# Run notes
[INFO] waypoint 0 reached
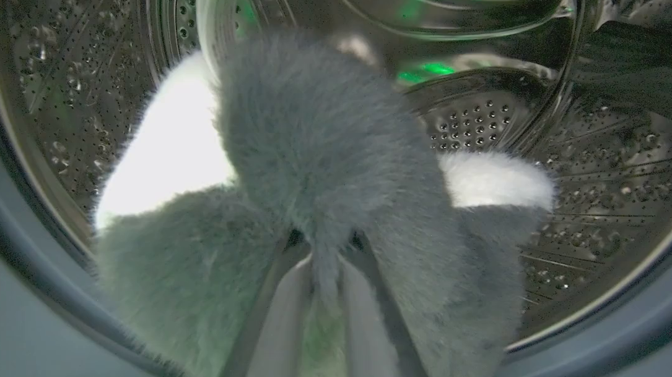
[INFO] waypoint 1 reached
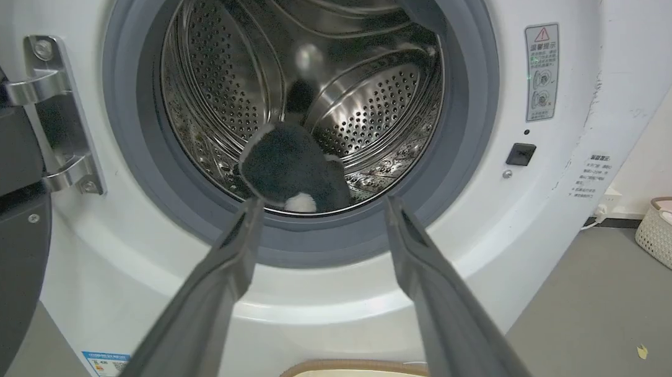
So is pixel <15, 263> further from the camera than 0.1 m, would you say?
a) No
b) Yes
b)
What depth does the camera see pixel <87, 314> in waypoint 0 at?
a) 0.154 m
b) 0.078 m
a)
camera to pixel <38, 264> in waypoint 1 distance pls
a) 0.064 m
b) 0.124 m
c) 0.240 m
c)
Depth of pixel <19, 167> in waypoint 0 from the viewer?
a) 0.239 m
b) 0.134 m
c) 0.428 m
b)
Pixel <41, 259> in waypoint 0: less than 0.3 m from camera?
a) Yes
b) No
a)
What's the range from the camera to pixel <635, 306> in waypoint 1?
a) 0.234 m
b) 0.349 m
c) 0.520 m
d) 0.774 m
d)
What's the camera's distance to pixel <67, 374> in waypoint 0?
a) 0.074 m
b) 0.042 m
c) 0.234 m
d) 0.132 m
d)
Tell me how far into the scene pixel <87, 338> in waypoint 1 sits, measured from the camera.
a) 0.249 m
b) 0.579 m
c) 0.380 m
c)
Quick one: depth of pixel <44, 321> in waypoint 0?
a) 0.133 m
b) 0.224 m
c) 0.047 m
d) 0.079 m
a)
